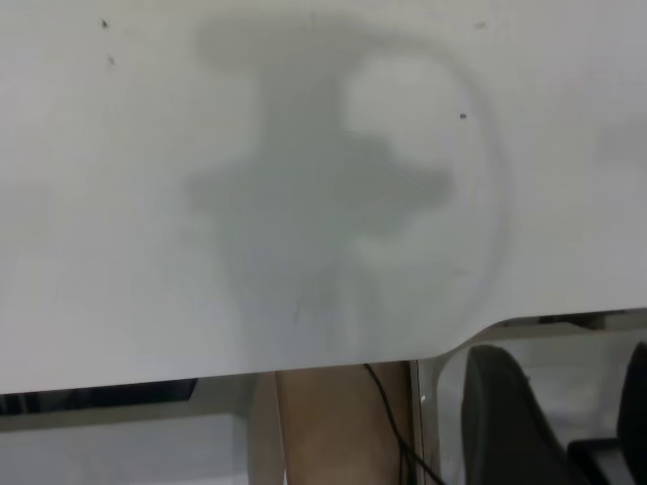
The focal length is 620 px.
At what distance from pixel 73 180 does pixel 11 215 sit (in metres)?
0.046

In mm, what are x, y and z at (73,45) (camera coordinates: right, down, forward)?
(-149, -119, 363)

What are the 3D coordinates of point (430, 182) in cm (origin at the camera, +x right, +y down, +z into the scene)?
(6.2, -4.2, 38.6)

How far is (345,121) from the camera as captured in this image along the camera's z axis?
376 mm

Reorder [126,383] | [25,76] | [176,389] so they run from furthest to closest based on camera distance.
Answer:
1. [176,389]
2. [126,383]
3. [25,76]

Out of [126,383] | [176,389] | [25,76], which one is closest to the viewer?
[25,76]

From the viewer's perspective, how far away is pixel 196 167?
38.2 cm

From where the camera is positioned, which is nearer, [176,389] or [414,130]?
[414,130]

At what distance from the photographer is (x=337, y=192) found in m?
0.387

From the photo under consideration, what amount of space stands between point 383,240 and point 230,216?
0.098m

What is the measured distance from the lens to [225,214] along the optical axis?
390mm

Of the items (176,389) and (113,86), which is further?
(176,389)

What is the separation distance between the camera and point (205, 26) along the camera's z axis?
1.183 feet

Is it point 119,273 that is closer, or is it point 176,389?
point 119,273

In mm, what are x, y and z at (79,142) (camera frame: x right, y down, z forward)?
(-152, -65, 378)

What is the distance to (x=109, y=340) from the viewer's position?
41.2 centimetres

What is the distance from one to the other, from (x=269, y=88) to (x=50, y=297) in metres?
0.196

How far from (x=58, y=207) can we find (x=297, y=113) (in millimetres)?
160

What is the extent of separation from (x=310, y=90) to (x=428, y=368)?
20.47 inches

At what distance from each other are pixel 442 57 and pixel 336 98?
0.067 metres

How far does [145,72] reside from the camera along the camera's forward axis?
0.367 metres

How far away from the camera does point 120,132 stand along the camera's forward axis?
376mm

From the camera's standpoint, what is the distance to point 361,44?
36.4 centimetres
